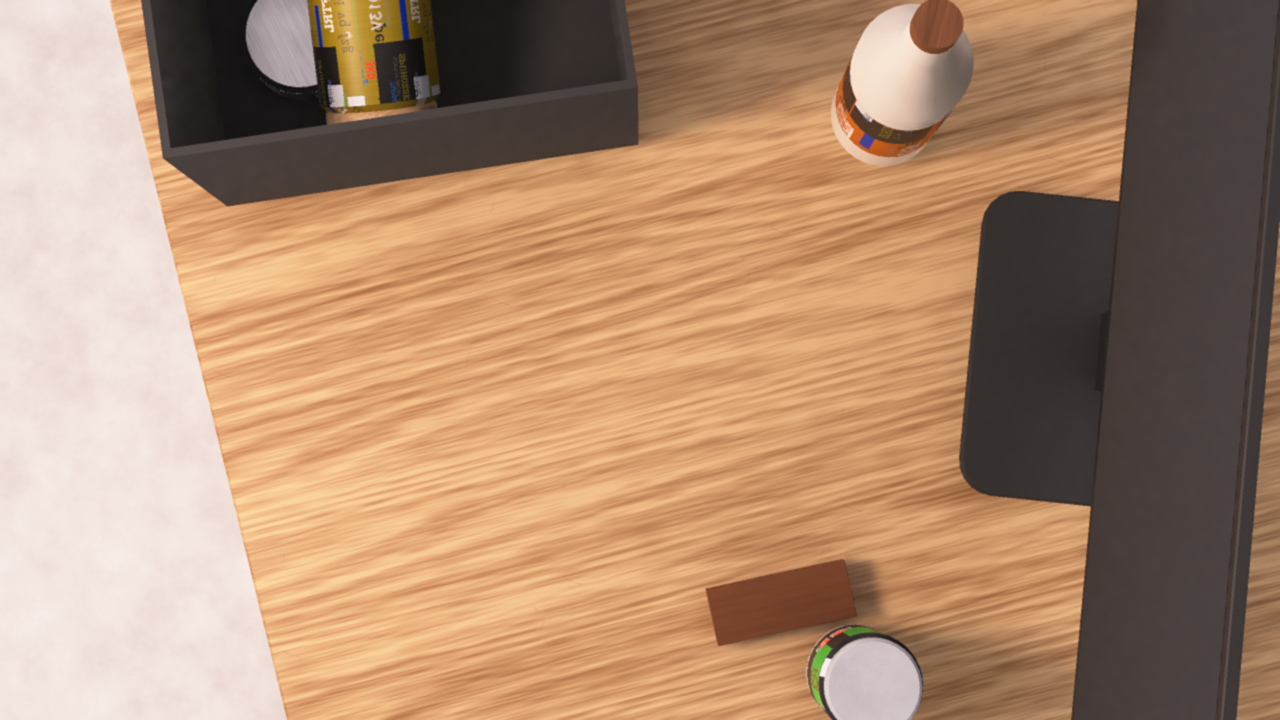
Prompt: At what distance from the camera does the block located at (781, 602) appear, in m?
Response: Roughly 1.58 m.

Prompt: What is the Euclidean distance between the monitor located at (1145, 361) and the jar located at (373, 57), in m?
Response: About 0.55 m, straight-line.

Prompt: How far is the bottle located at (902, 82) from the block located at (781, 602), in m?
Response: I get 0.39 m.

Prompt: is the bottle located at (902, 82) closer than 2.9 m to the camera
Response: Yes.

Prompt: Please compare the monitor located at (1145, 361) and the surface at (990, 240) and say which is nearer to the camera.
Response: The monitor located at (1145, 361), it seems.

